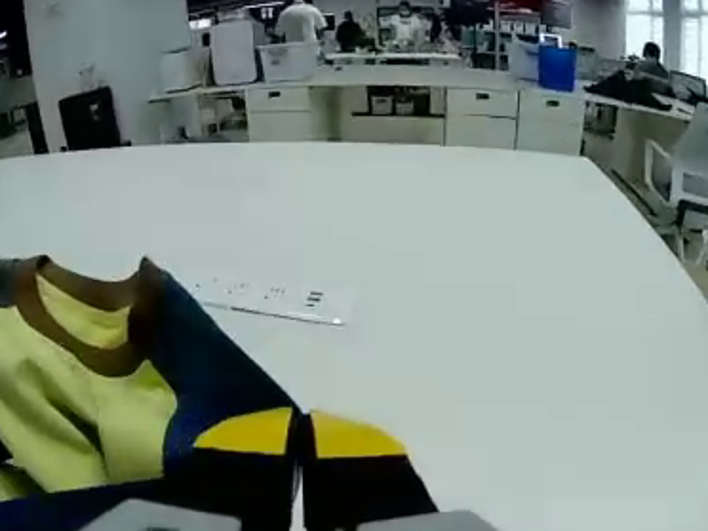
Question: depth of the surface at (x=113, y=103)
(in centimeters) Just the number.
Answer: 217.5

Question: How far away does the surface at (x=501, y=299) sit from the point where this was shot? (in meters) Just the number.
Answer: 0.404

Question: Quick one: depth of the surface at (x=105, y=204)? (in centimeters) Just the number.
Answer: 65.2

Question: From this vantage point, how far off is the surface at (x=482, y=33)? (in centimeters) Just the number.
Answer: 466.0

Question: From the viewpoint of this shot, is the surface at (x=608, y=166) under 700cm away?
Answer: yes

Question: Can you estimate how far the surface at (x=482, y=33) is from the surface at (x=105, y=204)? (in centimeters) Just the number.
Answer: 552.9

